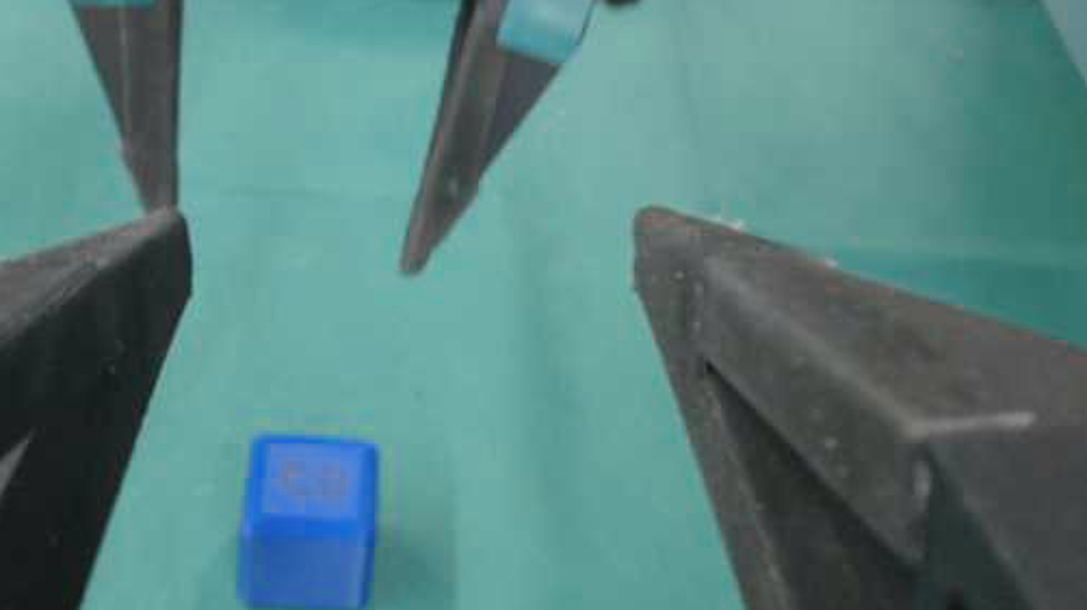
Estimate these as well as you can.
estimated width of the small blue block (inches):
1.6
